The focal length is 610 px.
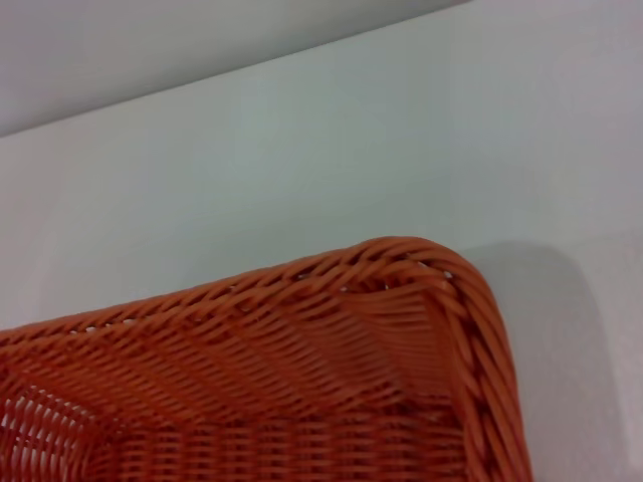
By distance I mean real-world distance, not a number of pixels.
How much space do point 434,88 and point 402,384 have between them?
17.5 centimetres

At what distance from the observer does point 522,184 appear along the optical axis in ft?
0.993

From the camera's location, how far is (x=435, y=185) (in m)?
0.323

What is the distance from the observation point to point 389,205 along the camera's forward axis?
13.01 inches

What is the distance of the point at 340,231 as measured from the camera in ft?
1.105

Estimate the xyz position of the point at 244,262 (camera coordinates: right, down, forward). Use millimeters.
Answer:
(-49, 12, 359)

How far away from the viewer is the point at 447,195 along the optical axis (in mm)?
318

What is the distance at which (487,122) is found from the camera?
0.326m

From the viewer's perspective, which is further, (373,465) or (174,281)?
(174,281)

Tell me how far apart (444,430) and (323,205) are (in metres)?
0.147

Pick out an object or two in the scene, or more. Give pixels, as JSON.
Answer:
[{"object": "orange basket", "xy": [403, 276]}]

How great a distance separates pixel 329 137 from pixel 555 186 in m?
0.137

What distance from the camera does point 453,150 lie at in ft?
1.074

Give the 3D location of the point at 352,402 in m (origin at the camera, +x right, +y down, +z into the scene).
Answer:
(0.011, 0.073, 0.277)

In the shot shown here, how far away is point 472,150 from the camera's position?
0.322 meters

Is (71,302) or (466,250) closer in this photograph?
(466,250)

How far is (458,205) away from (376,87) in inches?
4.00

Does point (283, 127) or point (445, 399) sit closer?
point (445, 399)
